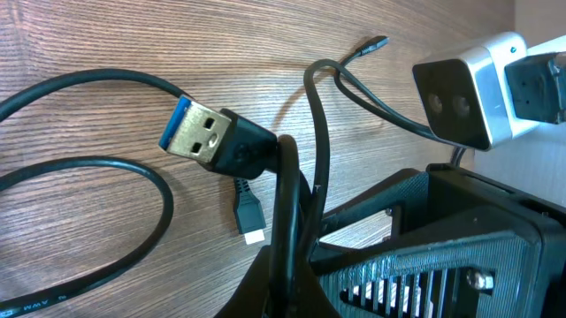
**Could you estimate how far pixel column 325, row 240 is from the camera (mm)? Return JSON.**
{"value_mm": 279}

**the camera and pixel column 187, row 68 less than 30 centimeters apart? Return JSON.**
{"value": true}

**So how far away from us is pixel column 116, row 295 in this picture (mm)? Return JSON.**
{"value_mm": 164}

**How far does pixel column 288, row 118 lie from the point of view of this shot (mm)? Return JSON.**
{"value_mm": 241}

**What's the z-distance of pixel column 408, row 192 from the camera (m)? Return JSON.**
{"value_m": 0.149}

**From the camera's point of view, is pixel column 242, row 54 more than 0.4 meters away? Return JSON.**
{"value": false}

